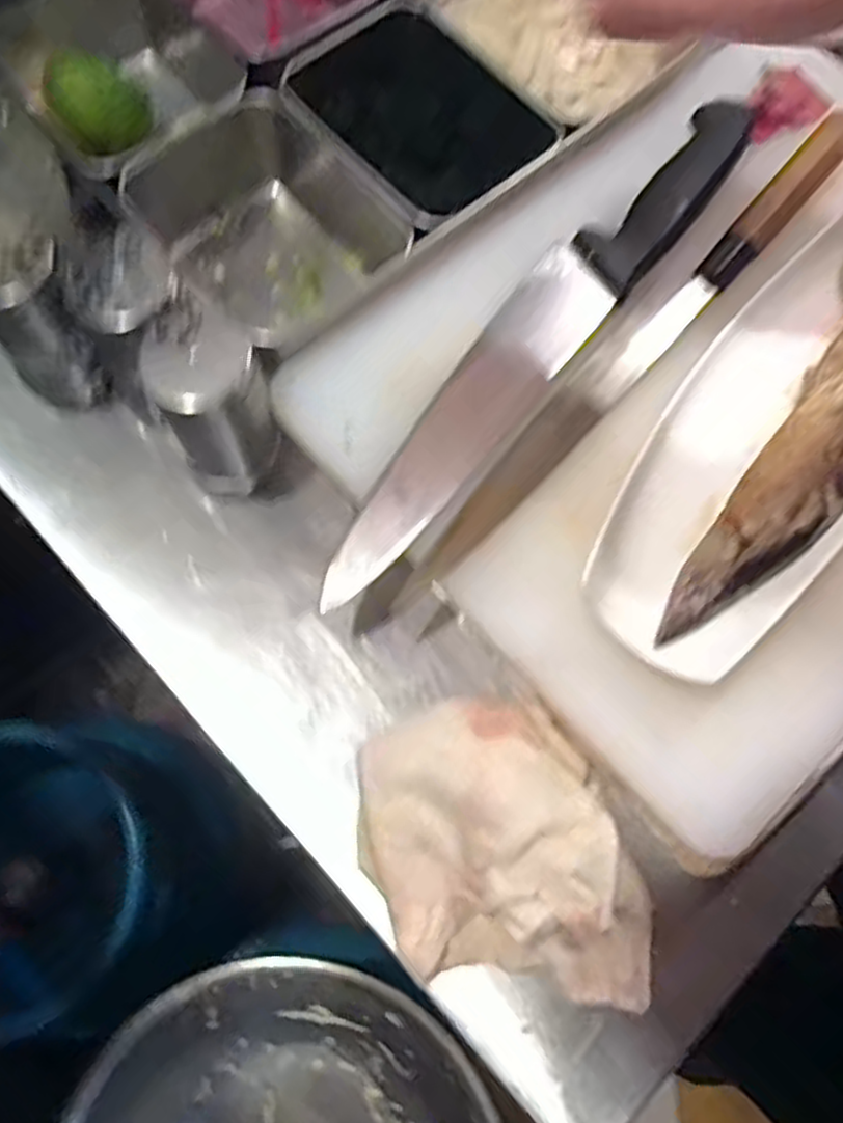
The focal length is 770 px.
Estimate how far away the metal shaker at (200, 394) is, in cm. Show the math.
Edges: (162, 310), (268, 475)
Physical size ≈ 9.6 cm
Size in the image = √((268 - 162)² + (475 - 310)²) = 196 px
Distance from the camera = focal length × physical size / size in the image = 770 × 9.6 / 196 = 37.7 cm
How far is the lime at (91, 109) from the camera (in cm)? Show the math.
Edges: (44, 102), (150, 102)
Physical size ≈ 6.0 cm
Size in the image = 150 - 44 = 106 px
Distance from the camera = focal length × physical size / size in the image = 770 × 6.0 / 106 = 43.6 cm
